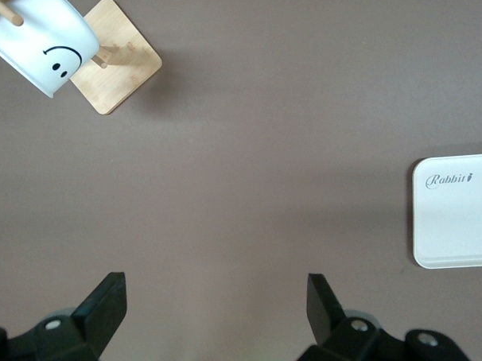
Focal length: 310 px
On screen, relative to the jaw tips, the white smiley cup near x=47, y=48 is higher.
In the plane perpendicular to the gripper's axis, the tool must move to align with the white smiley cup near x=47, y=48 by 0.184 metres to the left and 0.177 metres up.
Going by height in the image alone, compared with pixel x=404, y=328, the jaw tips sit higher.
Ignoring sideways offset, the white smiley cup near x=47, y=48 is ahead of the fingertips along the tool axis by 0.165 metres.
